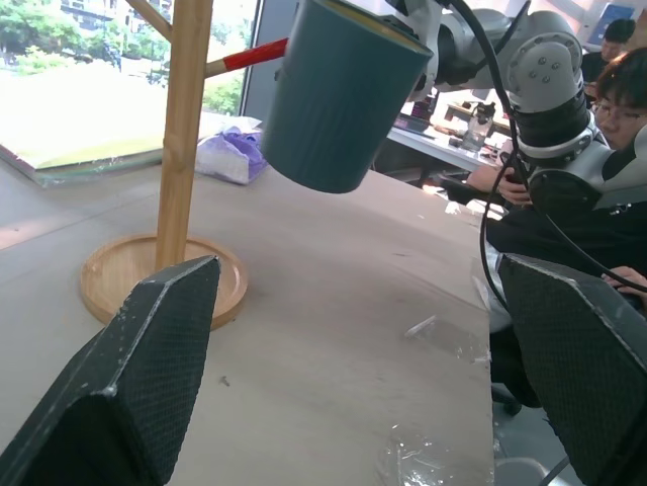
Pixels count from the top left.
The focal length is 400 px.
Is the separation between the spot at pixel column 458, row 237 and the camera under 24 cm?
No.
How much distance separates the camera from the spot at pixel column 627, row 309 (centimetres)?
6.5 cm.
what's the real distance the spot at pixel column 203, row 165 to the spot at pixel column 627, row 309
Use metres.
0.516 m.
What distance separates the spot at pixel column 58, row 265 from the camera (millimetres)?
300 mm.
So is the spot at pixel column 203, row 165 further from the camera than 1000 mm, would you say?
No.
